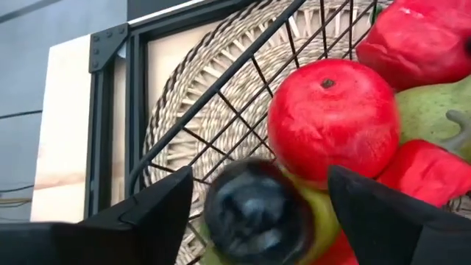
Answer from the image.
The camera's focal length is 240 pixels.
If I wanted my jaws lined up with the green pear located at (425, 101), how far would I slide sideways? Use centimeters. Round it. right: 11 centimeters
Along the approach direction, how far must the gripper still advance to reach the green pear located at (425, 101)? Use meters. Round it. 0.05 meters
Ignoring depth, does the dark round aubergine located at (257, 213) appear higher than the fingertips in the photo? no
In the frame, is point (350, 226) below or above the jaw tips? below
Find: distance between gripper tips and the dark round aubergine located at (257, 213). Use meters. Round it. 0.02 meters
